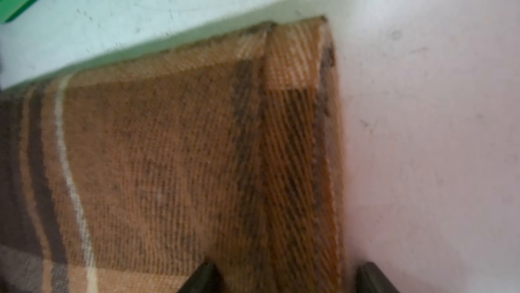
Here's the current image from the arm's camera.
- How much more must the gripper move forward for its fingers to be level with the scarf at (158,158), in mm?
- Around 15 millimetres to go.
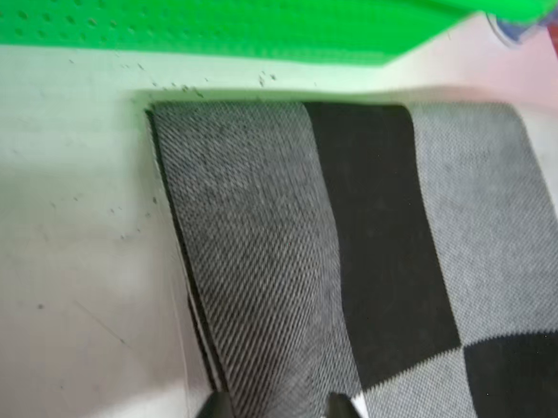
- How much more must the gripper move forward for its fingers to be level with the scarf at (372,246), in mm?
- Around 89 millimetres to go.
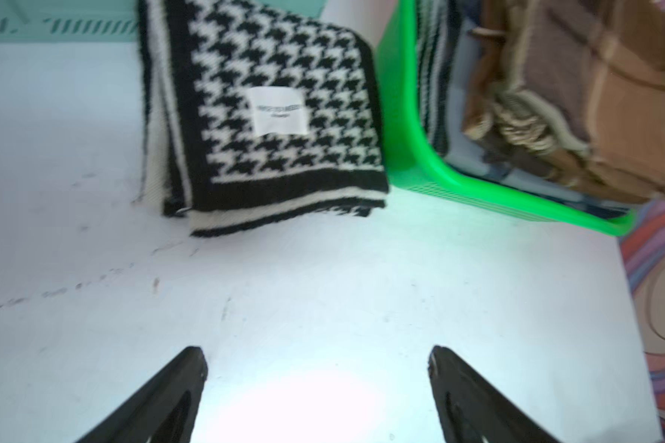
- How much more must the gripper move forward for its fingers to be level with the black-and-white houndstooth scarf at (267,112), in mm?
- Around 164 millimetres to go.
